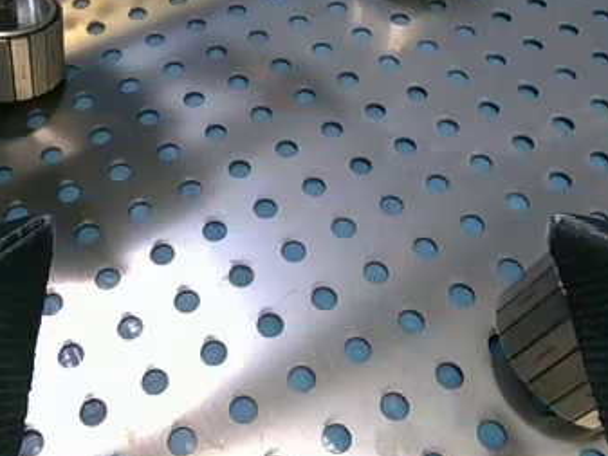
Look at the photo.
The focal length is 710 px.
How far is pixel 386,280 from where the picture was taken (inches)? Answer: 7.1in.
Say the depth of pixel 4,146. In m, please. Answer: 0.195m.
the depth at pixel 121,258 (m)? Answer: 0.177m.
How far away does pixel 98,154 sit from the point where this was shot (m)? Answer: 0.196m.
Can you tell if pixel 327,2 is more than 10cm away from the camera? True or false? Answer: True.
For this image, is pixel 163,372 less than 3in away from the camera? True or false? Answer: False.
